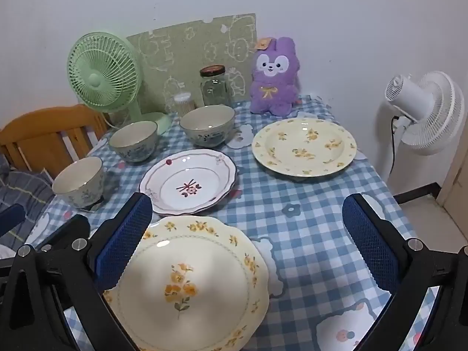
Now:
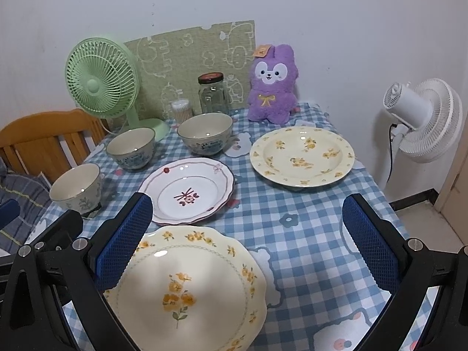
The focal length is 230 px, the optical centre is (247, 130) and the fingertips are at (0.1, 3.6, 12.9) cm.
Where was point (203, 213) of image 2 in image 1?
[205, 203]
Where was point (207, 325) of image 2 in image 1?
[209, 316]
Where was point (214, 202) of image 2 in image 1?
[216, 193]
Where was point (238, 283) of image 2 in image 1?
[240, 272]
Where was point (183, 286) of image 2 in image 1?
[185, 276]
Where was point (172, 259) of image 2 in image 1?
[174, 249]
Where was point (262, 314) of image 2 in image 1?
[264, 304]
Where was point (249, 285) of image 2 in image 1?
[252, 275]
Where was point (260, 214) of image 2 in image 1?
[262, 204]
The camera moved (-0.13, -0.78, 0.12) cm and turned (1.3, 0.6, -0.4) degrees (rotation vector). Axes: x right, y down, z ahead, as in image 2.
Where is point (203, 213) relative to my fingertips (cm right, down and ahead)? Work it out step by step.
Same point in image 1: (205, 203)
Lens distortion: small
With the camera's turn undone = (205, 203) rotated by (-1.3, -0.6, 0.4) degrees = (202, 209)
Shift in y = 209 − 213 = -4 px, too small to triangulate
Depth by eye ≈ 32.0 cm
Right of the camera ≈ -6.4 cm
Down from the camera ≈ 12.4 cm
From the fingertips = (right, down, depth) − fingertips = (-6.4, 12.4, 32.0) − (0.1, 3.6, 12.9) = (-6.5, 8.8, 19.1) cm
Between the fingers? no
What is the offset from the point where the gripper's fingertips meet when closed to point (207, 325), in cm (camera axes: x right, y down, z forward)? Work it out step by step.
Same point in image 1: (209, 316)
Lens distortion: too large to triangulate
Depth by eye ≈ 18.5 cm
Right of the camera ≈ -4.5 cm
Down from the camera ≈ 22.0 cm
From the fingertips = (right, down, depth) − fingertips = (-4.5, 22.0, 18.5) − (0.1, 3.6, 12.9) = (-4.6, 18.4, 5.6) cm
Between the fingers? no
